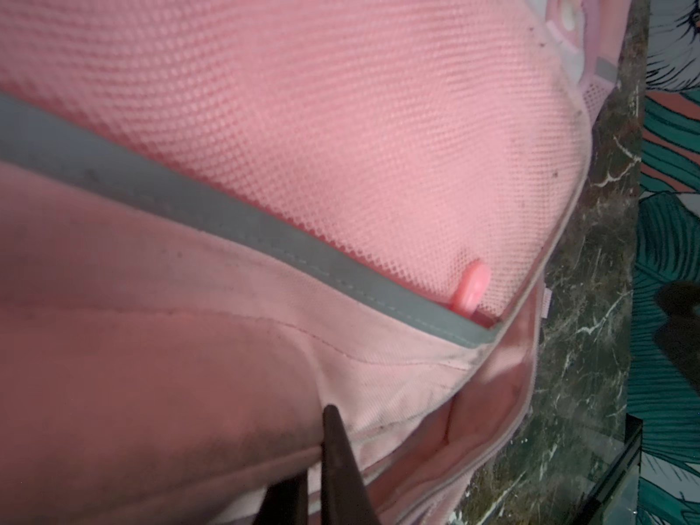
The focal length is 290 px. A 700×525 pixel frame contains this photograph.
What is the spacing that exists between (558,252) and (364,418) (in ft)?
1.003

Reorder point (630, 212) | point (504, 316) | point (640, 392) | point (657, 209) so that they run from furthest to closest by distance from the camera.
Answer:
point (640, 392)
point (657, 209)
point (630, 212)
point (504, 316)

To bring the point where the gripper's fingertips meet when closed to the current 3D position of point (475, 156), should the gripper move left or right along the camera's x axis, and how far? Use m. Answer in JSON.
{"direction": "right", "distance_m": 0.053}

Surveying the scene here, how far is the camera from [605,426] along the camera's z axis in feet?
1.527

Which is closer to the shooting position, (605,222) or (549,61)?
(549,61)

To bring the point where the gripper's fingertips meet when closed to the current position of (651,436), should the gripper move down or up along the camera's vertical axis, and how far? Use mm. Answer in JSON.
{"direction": "down", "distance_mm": 226}

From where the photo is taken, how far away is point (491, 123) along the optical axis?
10.2 cm

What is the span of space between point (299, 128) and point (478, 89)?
0.201 feet

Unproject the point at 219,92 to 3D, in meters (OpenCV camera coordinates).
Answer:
(-0.026, -0.032, 0.055)

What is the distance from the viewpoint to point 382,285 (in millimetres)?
92

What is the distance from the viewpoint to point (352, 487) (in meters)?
0.064

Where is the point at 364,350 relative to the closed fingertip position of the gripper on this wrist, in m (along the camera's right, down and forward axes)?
(0.017, -0.021, 0.004)

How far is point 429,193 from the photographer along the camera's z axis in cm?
9.4

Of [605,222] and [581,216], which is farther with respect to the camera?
[605,222]

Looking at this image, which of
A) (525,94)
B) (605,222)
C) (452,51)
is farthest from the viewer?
(605,222)

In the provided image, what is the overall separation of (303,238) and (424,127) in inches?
1.80

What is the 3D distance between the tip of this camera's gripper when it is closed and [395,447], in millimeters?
55

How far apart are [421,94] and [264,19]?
45mm

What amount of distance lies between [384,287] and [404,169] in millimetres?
33

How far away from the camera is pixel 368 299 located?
93 mm

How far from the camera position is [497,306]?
0.125 meters

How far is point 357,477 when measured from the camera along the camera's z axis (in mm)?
67

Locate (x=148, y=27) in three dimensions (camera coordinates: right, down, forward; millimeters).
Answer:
(-36, -40, 47)

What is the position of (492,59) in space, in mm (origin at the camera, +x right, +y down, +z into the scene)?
(42, -58, 94)

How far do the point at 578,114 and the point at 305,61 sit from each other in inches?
4.30

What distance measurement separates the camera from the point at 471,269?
0.113 m

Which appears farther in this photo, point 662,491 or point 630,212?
point 662,491
